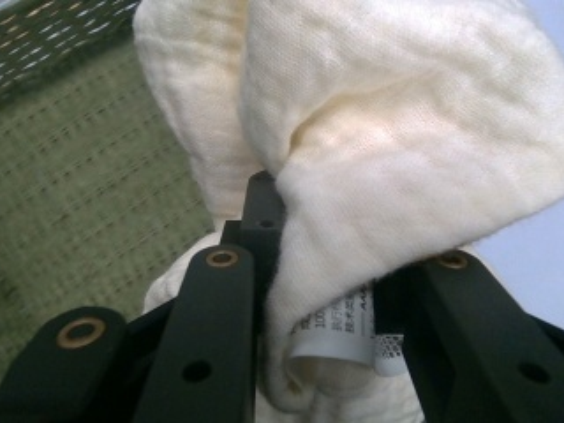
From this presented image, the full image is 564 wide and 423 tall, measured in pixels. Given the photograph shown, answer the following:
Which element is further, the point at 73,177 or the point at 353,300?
the point at 73,177

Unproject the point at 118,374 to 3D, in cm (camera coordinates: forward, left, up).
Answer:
(5.9, 2.5, -2.5)

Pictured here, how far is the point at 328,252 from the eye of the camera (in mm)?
82

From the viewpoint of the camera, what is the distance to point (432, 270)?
0.076m

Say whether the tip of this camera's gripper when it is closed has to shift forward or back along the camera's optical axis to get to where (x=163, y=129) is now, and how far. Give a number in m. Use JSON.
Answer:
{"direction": "forward", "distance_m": 0.189}

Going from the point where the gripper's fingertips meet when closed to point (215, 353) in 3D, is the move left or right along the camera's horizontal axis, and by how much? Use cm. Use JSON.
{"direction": "left", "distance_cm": 2.2}

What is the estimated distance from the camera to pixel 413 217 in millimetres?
78

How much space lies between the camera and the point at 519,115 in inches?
3.13

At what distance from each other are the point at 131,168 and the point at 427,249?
0.872 feet

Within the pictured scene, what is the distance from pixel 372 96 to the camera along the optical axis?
9.0cm

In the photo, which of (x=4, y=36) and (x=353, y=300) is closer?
(x=353, y=300)

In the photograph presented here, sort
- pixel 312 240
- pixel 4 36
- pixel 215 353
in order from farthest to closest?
pixel 4 36, pixel 312 240, pixel 215 353

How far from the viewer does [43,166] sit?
0.294m

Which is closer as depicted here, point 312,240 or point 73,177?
point 312,240

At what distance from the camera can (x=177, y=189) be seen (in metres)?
0.296

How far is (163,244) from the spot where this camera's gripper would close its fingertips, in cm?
20.6

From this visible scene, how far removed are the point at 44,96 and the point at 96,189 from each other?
0.087 meters

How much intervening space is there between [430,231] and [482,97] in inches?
1.25

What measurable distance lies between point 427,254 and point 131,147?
271 mm

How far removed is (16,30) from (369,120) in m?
0.285

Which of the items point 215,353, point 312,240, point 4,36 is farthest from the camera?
point 4,36

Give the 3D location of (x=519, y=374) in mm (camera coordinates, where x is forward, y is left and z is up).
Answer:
(51, -32, -22)

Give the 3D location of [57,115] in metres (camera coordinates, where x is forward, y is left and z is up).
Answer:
(0.299, 0.176, 0.075)

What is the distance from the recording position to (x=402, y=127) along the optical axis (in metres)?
0.088

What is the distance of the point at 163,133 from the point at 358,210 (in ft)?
0.829

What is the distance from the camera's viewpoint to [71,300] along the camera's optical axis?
0.924 ft

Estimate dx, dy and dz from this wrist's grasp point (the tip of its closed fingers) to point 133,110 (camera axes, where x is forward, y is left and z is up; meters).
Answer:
(0.190, 0.130, 0.087)
